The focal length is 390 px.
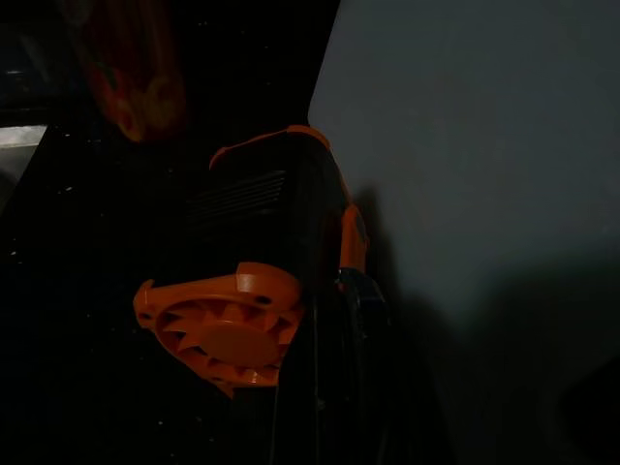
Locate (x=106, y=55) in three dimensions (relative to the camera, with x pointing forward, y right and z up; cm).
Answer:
(27.4, -14.4, 11.8)

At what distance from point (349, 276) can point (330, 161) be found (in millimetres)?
68

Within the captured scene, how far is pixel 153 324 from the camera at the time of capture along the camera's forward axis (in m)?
0.120

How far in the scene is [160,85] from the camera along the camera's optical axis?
0.299 m

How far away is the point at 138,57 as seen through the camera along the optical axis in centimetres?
27.7

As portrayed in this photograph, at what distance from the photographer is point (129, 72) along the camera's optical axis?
0.930 ft

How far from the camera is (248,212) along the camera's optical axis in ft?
0.424

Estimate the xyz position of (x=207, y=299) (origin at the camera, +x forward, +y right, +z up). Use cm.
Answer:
(11.5, -3.1, -2.2)

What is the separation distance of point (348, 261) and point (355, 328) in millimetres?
55

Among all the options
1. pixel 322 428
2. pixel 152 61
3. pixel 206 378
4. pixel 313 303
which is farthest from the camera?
pixel 152 61

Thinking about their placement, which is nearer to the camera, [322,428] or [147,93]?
[322,428]

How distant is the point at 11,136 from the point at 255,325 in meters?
0.393

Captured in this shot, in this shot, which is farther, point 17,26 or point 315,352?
point 17,26

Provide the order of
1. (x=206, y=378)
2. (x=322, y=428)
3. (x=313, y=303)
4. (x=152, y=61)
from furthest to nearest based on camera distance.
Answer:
1. (x=152, y=61)
2. (x=206, y=378)
3. (x=313, y=303)
4. (x=322, y=428)

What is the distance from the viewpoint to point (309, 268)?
0.388ft

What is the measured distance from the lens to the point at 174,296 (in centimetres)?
11.2

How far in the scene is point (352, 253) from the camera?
0.139 m

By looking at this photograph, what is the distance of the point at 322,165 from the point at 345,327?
7.9 centimetres

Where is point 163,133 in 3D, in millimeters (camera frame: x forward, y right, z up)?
(328, -124, 77)

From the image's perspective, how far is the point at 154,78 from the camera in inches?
11.51

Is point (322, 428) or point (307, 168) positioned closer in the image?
point (322, 428)

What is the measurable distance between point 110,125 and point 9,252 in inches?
6.61

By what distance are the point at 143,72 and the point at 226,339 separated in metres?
0.242
